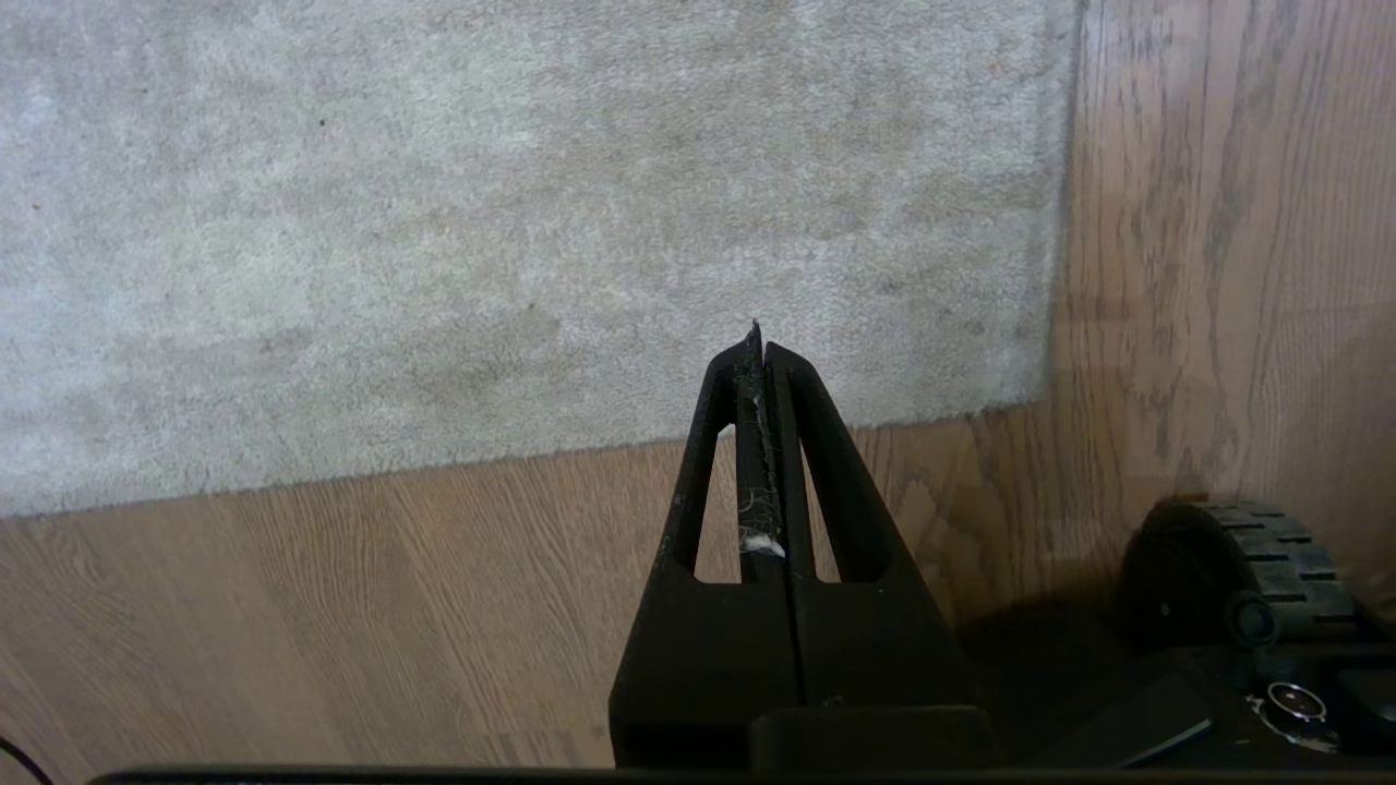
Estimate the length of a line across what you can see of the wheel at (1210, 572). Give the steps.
True size ≈ 13.7 cm
Edges: (1120, 578), (1332, 564)
Apparent size = √((1332 - 1120)² + (578 - 564)²) = 212 px
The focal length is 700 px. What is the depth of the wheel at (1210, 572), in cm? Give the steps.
Distance = focal length · true size / apparent size = 700 · 13.7 / 212 = 45.2 cm
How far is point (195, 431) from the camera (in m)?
0.523
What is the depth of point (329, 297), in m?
0.467
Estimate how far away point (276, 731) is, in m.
0.681
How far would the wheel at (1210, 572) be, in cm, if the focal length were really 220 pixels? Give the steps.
Distance = focal length · true size / apparent size = 220 · 13.7 / 212 = 14.2 cm
